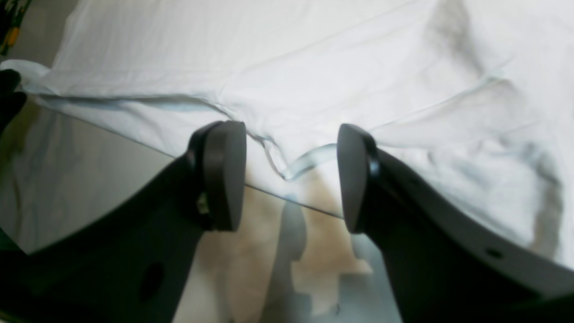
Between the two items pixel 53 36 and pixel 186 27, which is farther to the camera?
pixel 53 36

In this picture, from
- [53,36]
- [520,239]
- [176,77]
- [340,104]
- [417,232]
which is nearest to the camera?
[417,232]

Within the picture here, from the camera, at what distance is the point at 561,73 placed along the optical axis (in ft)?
0.52

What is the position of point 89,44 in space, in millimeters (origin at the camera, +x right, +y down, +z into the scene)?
(-326, -194, 418)

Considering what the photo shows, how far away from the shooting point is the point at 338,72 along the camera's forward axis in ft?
0.73

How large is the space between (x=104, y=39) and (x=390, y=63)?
437mm

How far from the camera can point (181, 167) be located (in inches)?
3.25

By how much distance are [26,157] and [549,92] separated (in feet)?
2.17

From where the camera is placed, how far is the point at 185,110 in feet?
0.96

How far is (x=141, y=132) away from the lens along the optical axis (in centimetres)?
31.5

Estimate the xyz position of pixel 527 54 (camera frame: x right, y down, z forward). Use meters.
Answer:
(0.162, -0.072, 0.167)

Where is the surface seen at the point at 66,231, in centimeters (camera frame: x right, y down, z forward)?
(-29.7, 9.3, 34.0)

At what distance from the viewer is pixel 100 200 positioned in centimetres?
32.3

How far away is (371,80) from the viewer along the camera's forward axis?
0.21 m

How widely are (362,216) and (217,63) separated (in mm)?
258

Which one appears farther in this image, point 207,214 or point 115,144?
point 115,144

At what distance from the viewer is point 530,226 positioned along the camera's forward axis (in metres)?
0.15

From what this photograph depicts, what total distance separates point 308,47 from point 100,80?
0.33 m

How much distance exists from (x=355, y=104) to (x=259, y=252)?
149 mm

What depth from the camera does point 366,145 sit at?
8.6 cm

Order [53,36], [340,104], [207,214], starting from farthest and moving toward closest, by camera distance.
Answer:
[53,36] → [340,104] → [207,214]

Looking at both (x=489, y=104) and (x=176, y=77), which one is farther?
(x=176, y=77)

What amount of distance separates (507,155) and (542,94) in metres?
0.04
